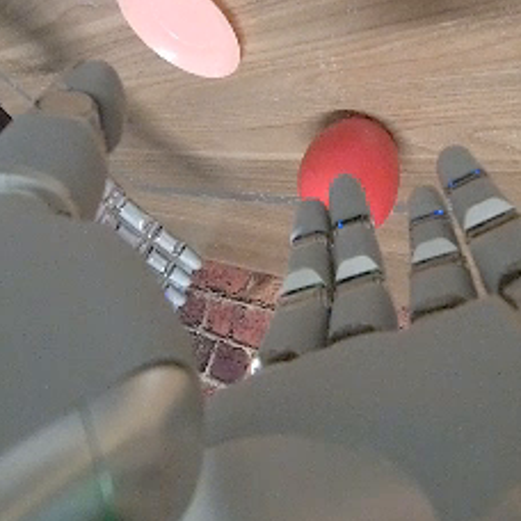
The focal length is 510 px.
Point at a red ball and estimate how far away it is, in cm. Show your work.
Position in the image: (350, 149)
Opposite edges: (309, 148), (399, 181)
Apparent size = √((399 - 309)² + (181 - 148)²) = 96 px
Physical size ≈ 6.9 cm
Distance = focal length · physical size / apparent size = 510 · 6.9 / 96 = 36.7 cm
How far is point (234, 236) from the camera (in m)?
0.783
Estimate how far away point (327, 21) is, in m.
0.313
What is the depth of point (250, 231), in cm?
73.2
